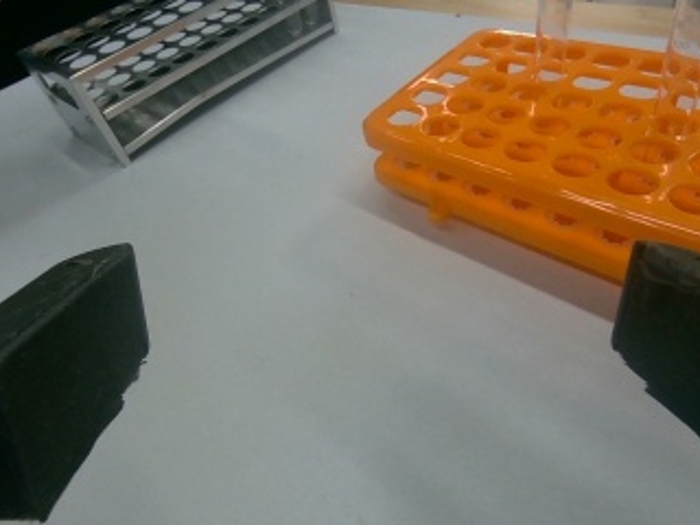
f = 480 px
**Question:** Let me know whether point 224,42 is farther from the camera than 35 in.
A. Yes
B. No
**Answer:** B. No

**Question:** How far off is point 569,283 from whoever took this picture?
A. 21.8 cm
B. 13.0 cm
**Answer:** A. 21.8 cm

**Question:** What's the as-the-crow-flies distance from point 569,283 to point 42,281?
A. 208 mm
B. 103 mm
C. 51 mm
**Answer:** A. 208 mm

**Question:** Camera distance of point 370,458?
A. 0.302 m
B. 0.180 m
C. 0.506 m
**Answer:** B. 0.180 m

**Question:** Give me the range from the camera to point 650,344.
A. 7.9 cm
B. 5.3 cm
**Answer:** A. 7.9 cm

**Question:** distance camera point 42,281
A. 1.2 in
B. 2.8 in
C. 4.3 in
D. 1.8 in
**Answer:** B. 2.8 in

